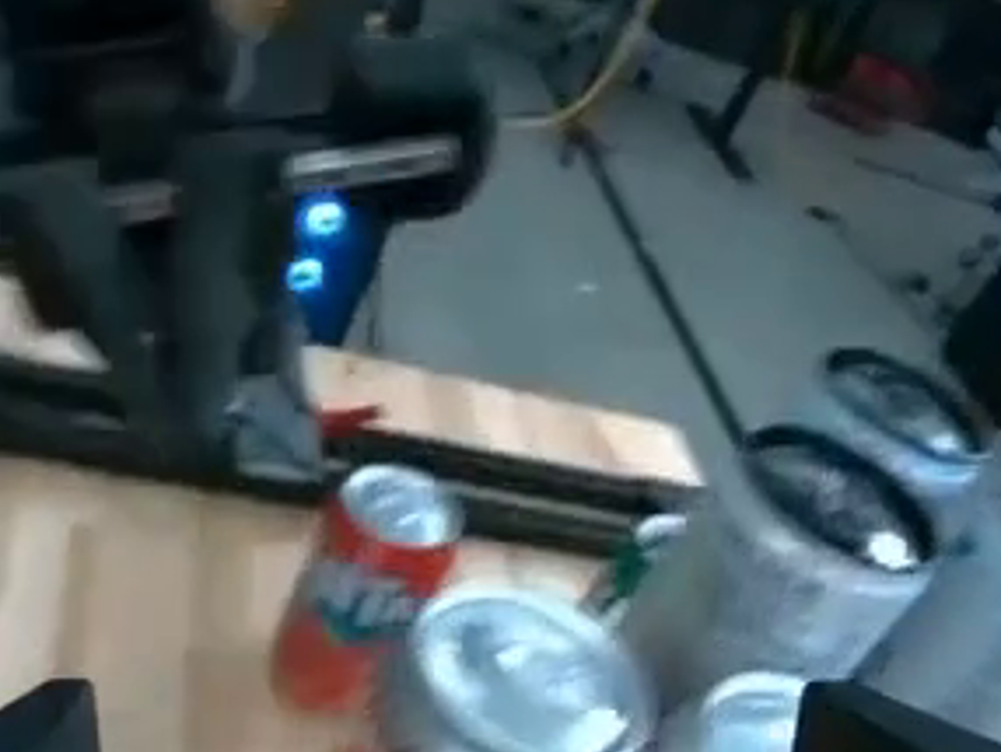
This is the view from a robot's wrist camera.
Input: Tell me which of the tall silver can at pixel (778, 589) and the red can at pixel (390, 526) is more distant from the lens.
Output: the red can
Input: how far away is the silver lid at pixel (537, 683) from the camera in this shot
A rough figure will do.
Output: 26 cm
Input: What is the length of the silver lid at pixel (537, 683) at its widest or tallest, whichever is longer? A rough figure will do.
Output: 6 cm
